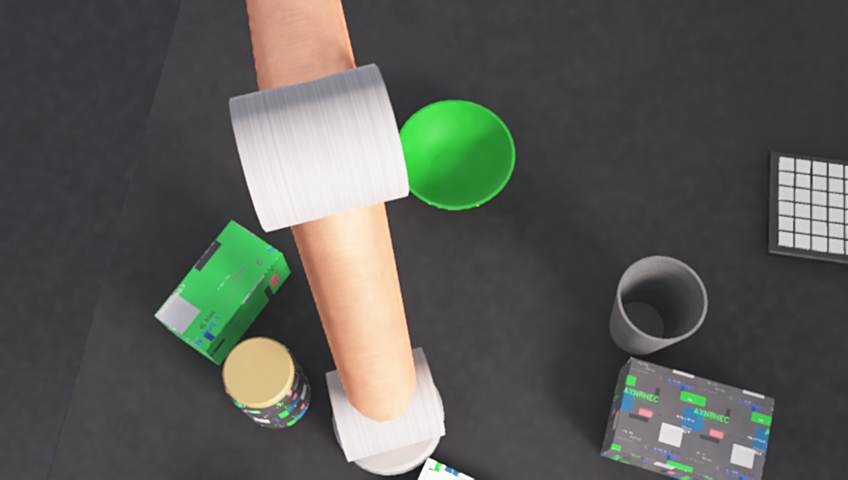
Depth to the bowl at (x=456, y=154), please.
108.2 cm.

please estimate depth for point (x=59, y=197)
Roughly 208.9 cm.

I want the one farther from the camera, the jar at (x=266, y=382) or the cup at (x=657, y=305).
The cup is further away.

So how far away from us is the box at (x=224, y=292) in this picture?
The box at (x=224, y=292) sits about 95.5 cm away.

